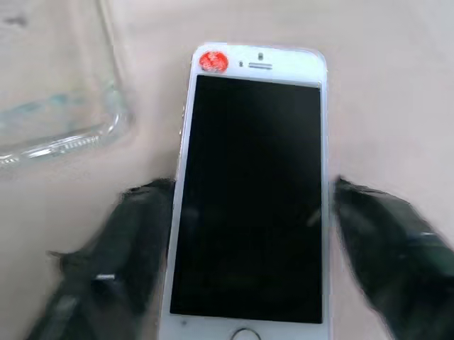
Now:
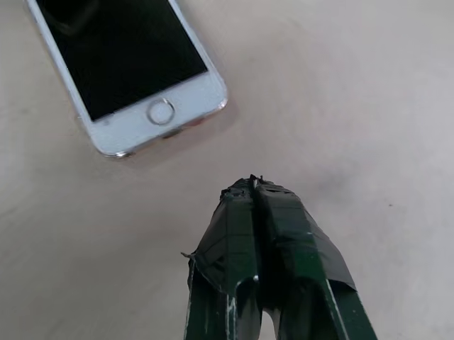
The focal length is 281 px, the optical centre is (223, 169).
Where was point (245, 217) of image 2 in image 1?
on the gripper
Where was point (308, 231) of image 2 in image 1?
on the gripper
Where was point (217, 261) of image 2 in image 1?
on the gripper
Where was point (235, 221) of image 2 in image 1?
on the gripper
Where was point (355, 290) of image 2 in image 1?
on the gripper
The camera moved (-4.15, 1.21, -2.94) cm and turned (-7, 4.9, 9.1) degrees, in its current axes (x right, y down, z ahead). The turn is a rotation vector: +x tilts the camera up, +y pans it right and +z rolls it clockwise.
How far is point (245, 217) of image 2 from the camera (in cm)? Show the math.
In image 1: it moves with the camera, so can't triangulate
Estimated depth: about 6.9 cm
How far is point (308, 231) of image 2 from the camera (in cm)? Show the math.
In image 1: it moves with the camera, so can't triangulate
Estimated depth: about 6.3 cm
